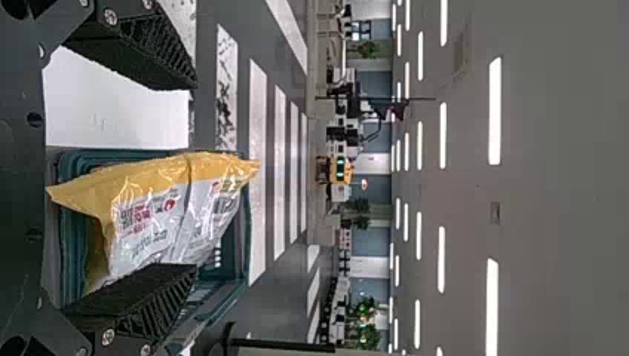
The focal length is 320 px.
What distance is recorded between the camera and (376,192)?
13489 mm

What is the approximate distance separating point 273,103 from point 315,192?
341.7 cm

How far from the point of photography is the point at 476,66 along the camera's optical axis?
4.538 metres

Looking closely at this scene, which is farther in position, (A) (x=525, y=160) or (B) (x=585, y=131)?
(A) (x=525, y=160)

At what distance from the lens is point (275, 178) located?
4.085m

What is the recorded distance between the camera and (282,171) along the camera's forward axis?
4.430m

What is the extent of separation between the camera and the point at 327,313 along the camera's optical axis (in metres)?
9.220

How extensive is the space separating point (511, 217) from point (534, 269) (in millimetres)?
634

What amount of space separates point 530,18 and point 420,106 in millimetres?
5412

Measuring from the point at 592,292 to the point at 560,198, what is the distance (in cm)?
74.7

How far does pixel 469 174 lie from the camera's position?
4.758 m

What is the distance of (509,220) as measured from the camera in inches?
136.90

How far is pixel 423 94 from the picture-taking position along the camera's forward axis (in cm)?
809.7

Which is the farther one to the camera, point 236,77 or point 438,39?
point 438,39

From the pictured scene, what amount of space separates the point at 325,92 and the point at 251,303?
15.333ft

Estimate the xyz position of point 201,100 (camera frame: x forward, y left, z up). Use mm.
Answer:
(2181, 772, 520)

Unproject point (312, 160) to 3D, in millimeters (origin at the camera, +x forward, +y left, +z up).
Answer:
(6764, 50, 326)

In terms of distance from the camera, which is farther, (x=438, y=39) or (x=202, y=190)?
(x=438, y=39)

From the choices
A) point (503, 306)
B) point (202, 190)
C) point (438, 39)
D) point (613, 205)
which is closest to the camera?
point (202, 190)

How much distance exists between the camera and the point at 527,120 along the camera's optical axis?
124.33 inches

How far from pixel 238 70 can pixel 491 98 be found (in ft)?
9.981

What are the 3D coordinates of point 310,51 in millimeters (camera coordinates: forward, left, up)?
(6403, 77, 2503)

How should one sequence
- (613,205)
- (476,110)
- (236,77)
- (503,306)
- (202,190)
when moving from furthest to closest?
(476,110)
(503,306)
(236,77)
(613,205)
(202,190)
